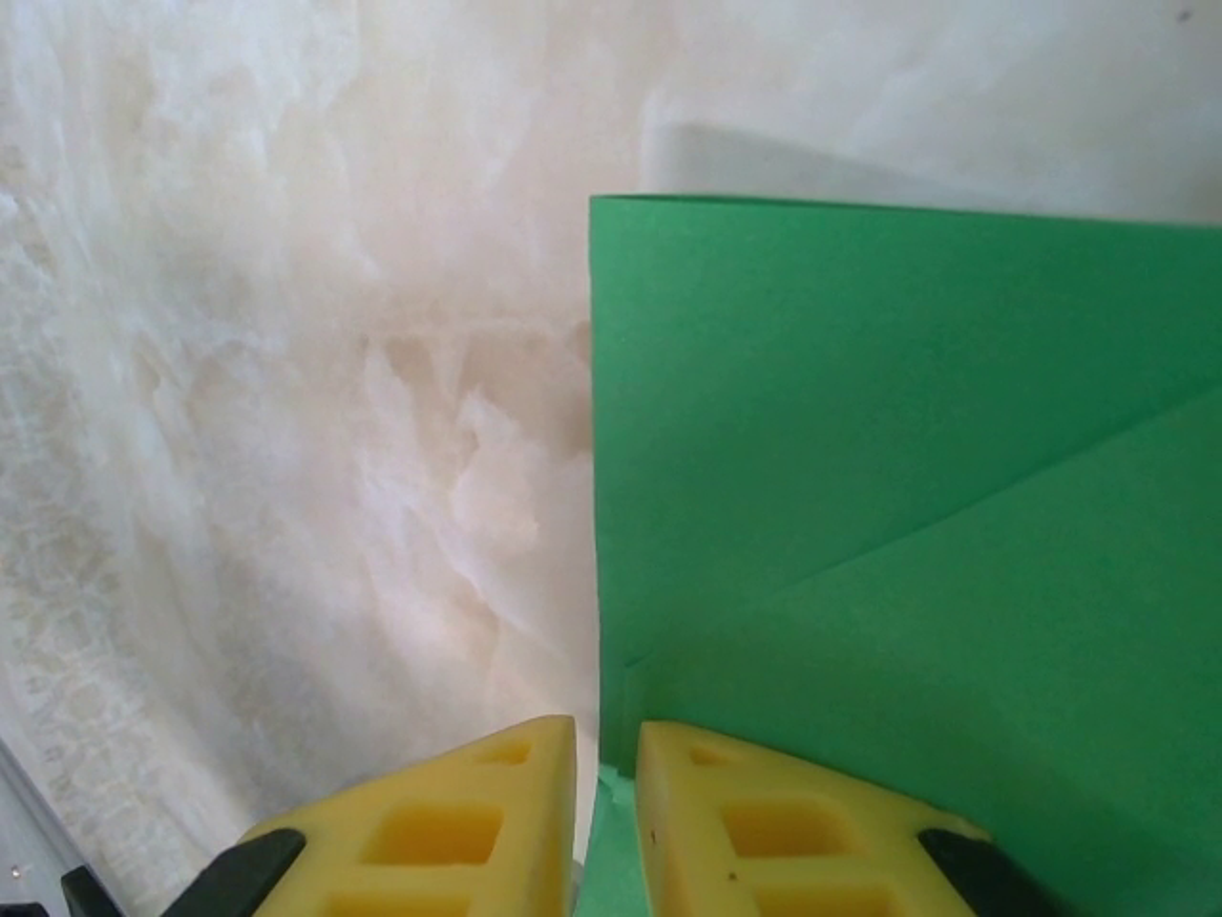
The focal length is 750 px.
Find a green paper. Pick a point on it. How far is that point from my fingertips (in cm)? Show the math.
Where the fingertips would meet: pixel (616, 750), depth: about 9.3 cm
Green paper: pixel (909, 444), depth: about 6.2 cm
Ahead = object depth - fingertip depth = 6.2 - 9.3 = -3.1 cm
Right of the fingertips: about 2.4 cm
Down from the fingertips: about -3.7 cm
Distance = sqrt(ahead^2 + right^2 + down^2) = sqrt((-3.1)^2 + 2.4^2 + (-3.7)^2) = 5.4 cm
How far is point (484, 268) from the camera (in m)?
0.09
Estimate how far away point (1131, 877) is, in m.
0.06
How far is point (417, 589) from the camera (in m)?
0.12
